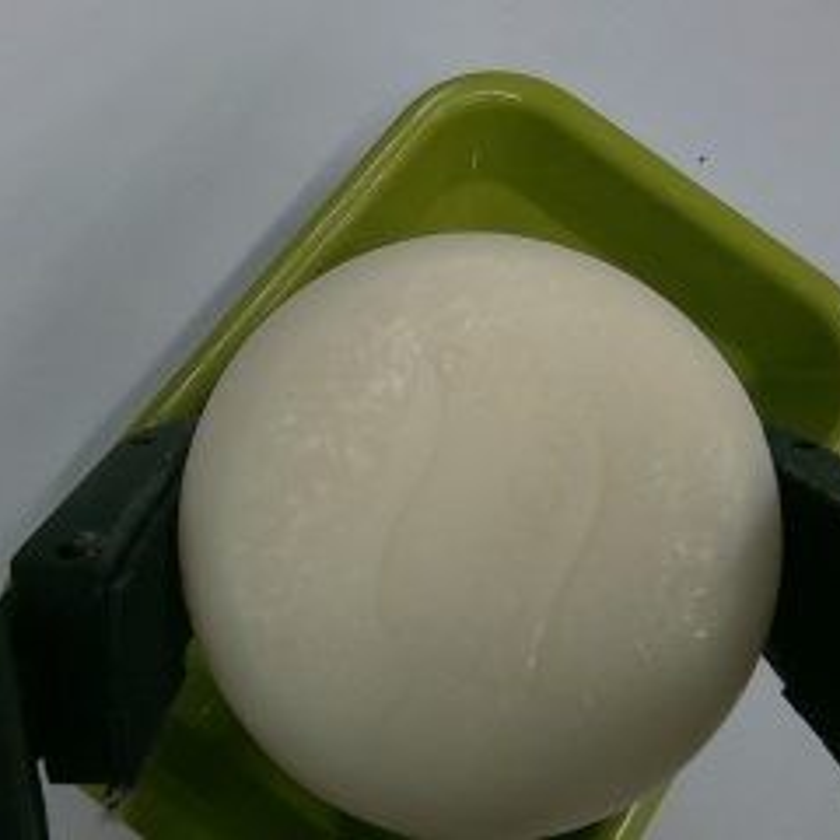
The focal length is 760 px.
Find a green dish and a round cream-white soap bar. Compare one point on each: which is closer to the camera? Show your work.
Green dish: pixel (502, 159), depth: about 14.4 cm
Round cream-white soap bar: pixel (481, 533), depth: about 7.4 cm
Compare the depths: 7.4 < 14.4
Answer: round cream-white soap bar
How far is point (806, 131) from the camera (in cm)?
17.9
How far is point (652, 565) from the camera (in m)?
0.073
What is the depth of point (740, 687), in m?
0.076
